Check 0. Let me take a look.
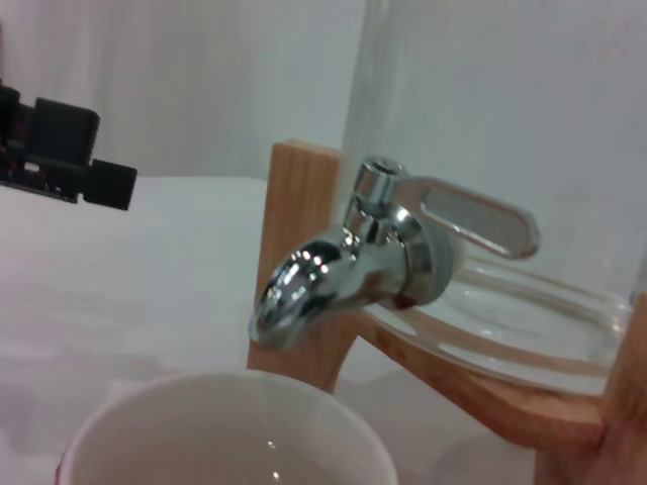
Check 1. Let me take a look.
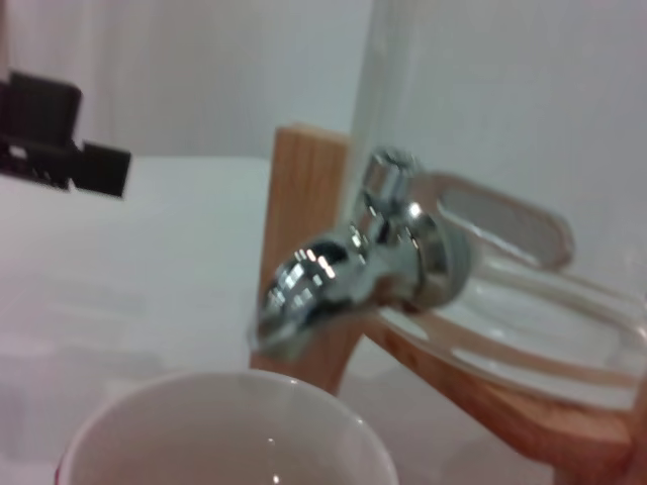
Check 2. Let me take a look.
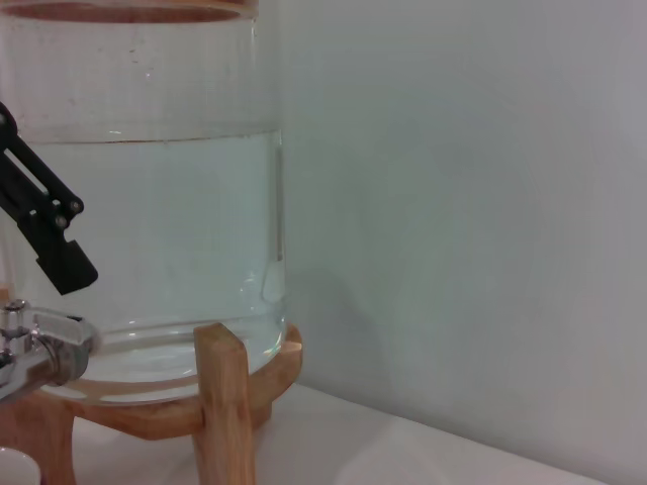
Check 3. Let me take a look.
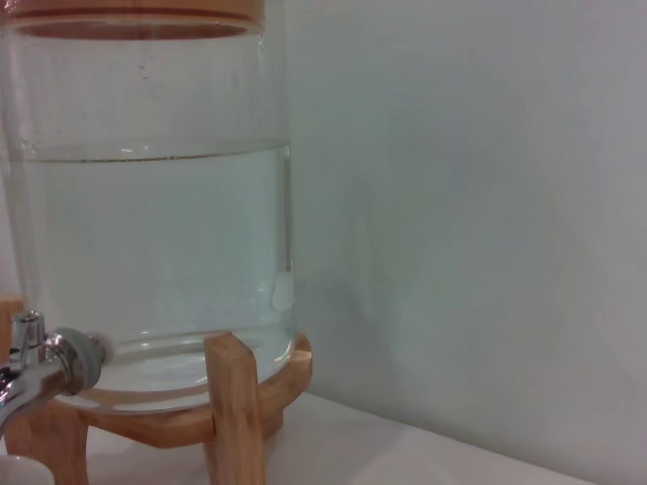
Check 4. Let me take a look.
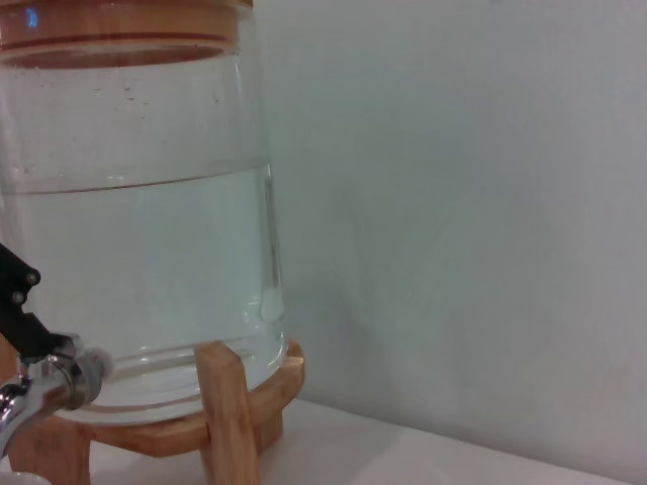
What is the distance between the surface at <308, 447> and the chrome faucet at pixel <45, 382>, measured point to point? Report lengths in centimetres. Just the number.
23.6
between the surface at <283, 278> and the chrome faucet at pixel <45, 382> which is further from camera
surface at <283, 278>
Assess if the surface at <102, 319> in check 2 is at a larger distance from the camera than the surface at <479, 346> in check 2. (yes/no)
No
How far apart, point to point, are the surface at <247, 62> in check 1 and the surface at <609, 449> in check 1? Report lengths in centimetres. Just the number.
64.9
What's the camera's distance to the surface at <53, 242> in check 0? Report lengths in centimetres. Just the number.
47.0
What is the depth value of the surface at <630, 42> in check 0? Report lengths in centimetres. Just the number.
17.1
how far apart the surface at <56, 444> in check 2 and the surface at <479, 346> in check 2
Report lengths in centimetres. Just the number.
28.5
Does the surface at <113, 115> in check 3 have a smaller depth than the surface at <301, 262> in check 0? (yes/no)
No
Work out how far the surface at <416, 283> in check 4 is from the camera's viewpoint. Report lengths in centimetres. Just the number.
46.2
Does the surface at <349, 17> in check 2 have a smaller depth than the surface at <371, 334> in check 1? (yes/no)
No
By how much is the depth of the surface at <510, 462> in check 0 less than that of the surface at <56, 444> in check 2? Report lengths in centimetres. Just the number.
5.5
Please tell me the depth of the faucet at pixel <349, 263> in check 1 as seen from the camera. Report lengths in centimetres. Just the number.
15.9
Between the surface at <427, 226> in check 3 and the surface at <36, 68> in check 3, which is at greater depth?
surface at <427, 226> in check 3
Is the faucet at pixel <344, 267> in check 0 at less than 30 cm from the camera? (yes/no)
Yes
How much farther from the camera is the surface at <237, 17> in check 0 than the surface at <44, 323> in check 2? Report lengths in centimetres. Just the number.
49.2
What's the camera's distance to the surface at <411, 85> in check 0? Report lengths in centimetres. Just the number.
20.1
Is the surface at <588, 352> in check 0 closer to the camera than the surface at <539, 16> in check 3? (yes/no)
Yes
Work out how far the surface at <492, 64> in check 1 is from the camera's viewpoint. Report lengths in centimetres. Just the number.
17.1
